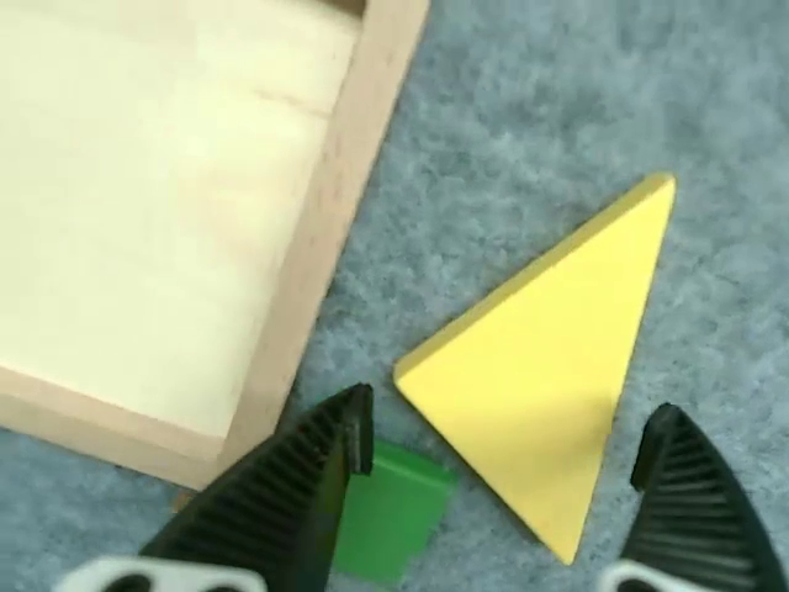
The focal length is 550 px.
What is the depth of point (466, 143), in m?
0.111
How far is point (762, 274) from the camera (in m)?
0.120
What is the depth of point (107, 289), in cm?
12.1
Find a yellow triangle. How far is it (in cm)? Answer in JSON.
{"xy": [519, 381], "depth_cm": 12.0}
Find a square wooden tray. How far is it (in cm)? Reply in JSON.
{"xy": [111, 358], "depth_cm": 12.7}
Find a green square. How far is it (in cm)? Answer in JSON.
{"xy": [392, 511], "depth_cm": 13.4}
